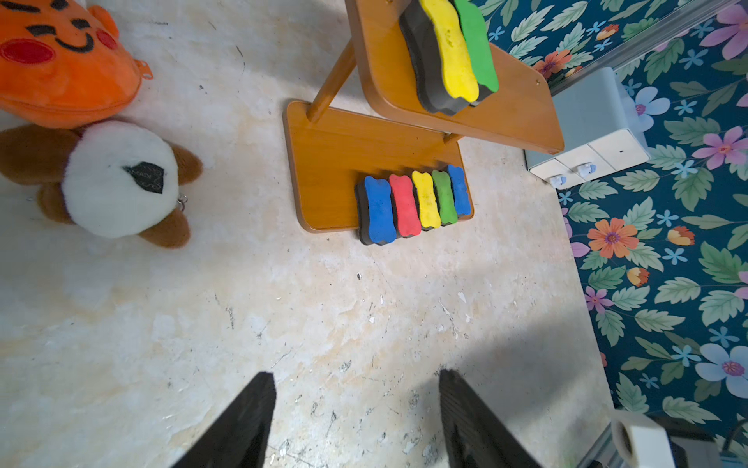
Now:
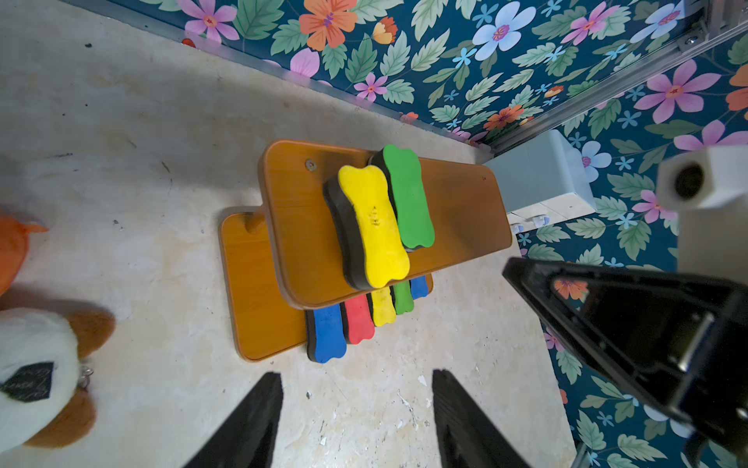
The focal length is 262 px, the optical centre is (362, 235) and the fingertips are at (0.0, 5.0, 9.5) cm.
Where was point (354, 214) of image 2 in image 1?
[432, 27]
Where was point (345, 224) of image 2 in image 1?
[421, 45]
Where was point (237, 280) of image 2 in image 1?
[300, 158]
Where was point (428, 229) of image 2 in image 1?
[493, 77]
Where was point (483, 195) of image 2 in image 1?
[536, 95]
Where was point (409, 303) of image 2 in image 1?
[453, 216]
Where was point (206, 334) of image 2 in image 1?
[273, 198]
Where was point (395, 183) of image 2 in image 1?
[464, 23]
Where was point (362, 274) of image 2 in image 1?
[438, 81]
